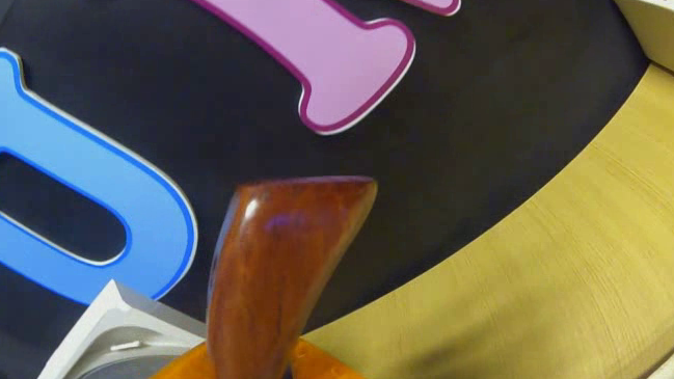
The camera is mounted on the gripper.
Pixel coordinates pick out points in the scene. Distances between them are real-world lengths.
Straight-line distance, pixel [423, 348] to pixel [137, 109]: 49.5 cm.
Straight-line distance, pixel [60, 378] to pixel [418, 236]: 40.9 cm.
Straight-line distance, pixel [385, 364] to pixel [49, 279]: 49.6 cm.
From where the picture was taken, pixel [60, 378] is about 15.2 cm away.
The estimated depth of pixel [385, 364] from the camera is 45.6 cm.
